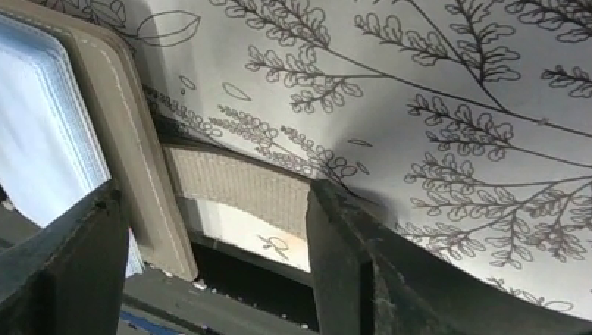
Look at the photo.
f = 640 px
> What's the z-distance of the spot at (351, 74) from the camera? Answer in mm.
122 millimetres
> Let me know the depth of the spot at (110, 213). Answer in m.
0.121 metres
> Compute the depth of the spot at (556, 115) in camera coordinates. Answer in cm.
10.9 centimetres
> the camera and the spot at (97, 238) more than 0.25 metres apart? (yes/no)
no
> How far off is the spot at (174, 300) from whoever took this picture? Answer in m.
0.255 metres
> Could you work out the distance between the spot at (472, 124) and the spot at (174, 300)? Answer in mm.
170 millimetres
